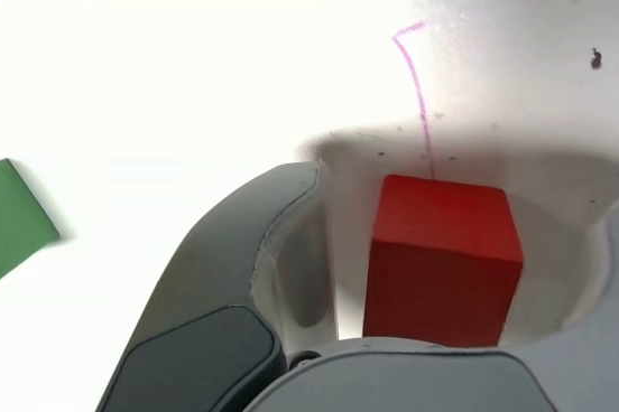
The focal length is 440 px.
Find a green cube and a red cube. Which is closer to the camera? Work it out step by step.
Green cube: pixel (9, 225), depth ≈ 18.1 cm
Red cube: pixel (445, 251), depth ≈ 11.4 cm
Compare the depths: 11.4 < 18.1
Answer: red cube
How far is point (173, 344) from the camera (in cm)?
7.0
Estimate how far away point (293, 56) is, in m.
0.135
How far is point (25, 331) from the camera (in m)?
0.248
